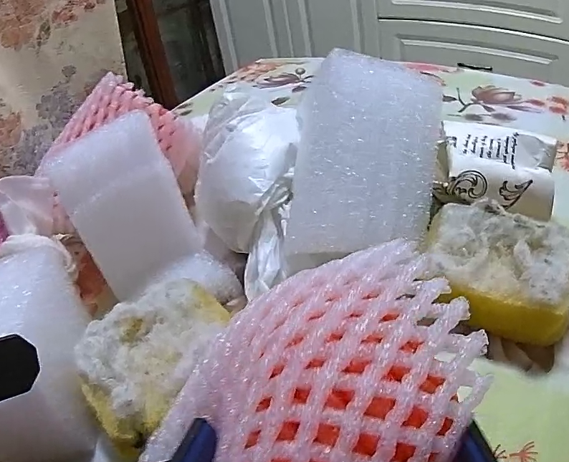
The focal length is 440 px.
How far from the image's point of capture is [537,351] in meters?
0.150

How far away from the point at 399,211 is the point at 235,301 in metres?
0.086

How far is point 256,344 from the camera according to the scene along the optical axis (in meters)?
0.107

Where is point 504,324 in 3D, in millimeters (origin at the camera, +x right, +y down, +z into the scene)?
(83, 33, 149)

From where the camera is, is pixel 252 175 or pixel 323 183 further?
pixel 252 175

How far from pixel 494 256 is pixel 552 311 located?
0.032m

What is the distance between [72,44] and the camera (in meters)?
0.584

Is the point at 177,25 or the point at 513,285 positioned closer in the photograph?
the point at 513,285

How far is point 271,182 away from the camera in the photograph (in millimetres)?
197

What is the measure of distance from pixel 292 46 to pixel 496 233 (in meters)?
1.823

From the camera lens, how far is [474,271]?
154 millimetres

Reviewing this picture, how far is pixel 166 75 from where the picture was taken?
6.429 ft

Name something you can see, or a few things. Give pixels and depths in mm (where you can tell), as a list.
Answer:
- white bag (245,167): 200 mm
- pink foam fruit net (331,362)

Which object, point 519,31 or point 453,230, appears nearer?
point 453,230

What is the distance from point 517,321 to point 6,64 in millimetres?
646

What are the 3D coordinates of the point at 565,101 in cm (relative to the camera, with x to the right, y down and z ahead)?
(25.2, -13.5, 34.1)

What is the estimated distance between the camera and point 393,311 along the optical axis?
103 millimetres

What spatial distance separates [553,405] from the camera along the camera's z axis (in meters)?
0.130
